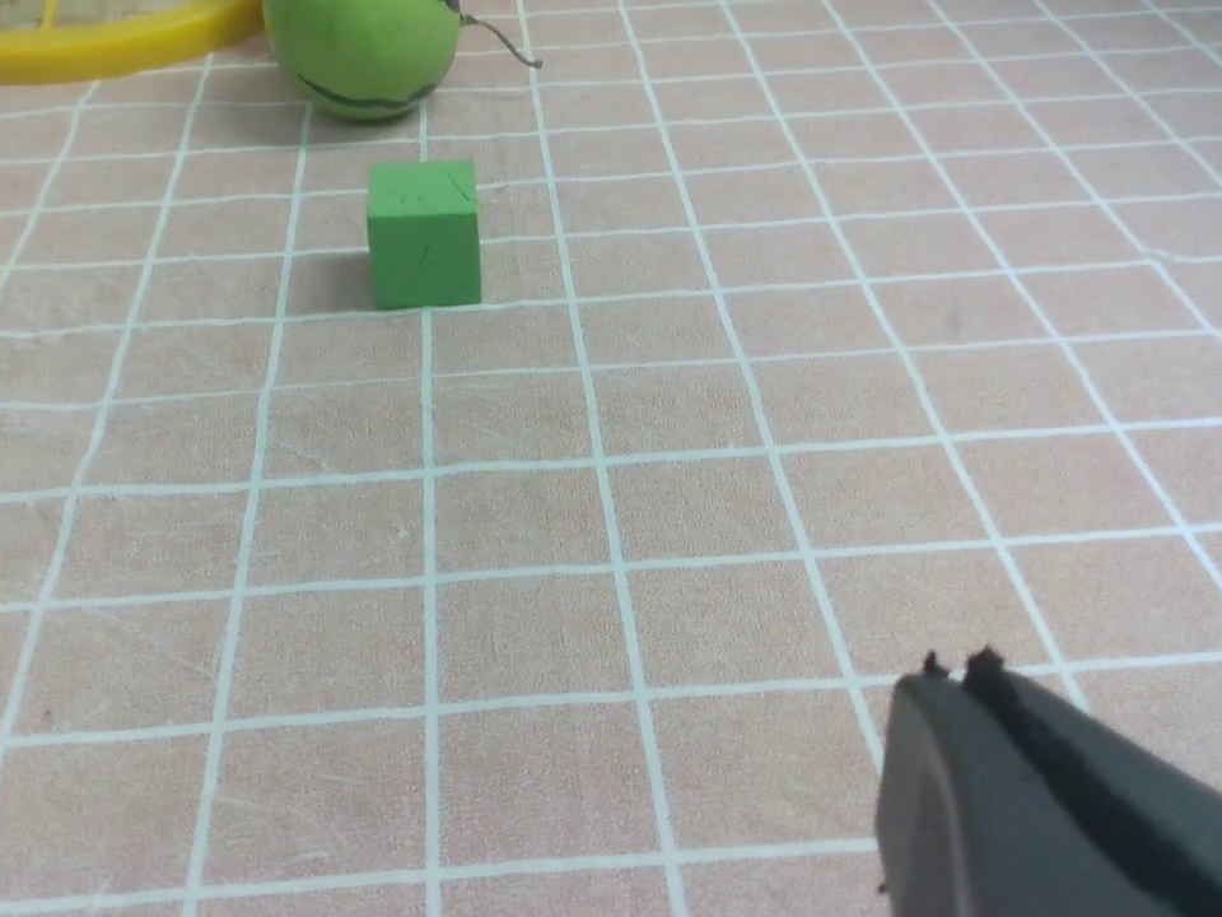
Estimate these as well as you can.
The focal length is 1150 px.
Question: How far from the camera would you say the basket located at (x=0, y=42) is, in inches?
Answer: 20.8

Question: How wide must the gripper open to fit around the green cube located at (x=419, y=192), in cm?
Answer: 3.5

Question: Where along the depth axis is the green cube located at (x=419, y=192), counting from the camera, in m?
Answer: 0.373

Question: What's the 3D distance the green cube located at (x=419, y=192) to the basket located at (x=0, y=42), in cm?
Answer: 27.5

